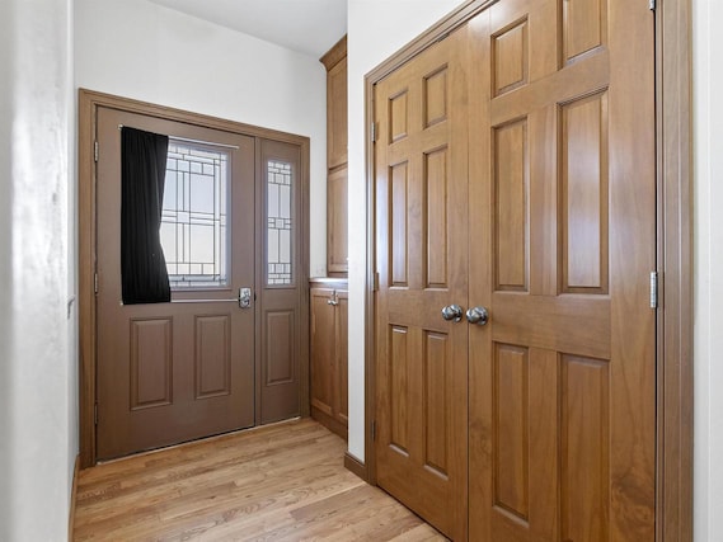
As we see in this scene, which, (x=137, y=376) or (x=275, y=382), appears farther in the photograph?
(x=275, y=382)

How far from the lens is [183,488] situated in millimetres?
2127

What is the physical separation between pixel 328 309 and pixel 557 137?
200 centimetres

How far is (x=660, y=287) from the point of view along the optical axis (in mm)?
1030

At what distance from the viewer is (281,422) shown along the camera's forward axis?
120 inches

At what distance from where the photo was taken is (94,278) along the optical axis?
241 centimetres

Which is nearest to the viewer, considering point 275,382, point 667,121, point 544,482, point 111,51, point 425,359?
point 667,121

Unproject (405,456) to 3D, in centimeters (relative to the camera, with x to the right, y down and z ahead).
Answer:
(21, 86, 190)

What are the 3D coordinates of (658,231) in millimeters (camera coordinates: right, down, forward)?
(764, -101, 1034)

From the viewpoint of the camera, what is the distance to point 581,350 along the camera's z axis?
3.98 ft

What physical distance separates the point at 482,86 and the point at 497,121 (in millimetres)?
162

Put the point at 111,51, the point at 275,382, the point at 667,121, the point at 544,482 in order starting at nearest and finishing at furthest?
the point at 667,121, the point at 544,482, the point at 111,51, the point at 275,382

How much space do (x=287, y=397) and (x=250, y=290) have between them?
34.0 inches

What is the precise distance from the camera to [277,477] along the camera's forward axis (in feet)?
7.26

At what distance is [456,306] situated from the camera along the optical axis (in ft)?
5.34

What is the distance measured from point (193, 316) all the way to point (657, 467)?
2.53 m

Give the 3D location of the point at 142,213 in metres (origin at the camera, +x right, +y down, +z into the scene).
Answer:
(-1.35, -0.35, 2.56)

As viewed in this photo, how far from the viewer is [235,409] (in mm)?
2860

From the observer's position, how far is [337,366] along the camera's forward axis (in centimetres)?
287

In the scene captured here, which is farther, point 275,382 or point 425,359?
point 275,382

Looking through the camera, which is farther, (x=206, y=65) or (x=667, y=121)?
(x=206, y=65)

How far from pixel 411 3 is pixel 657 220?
4.87 ft

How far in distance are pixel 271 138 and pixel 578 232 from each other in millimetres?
2398
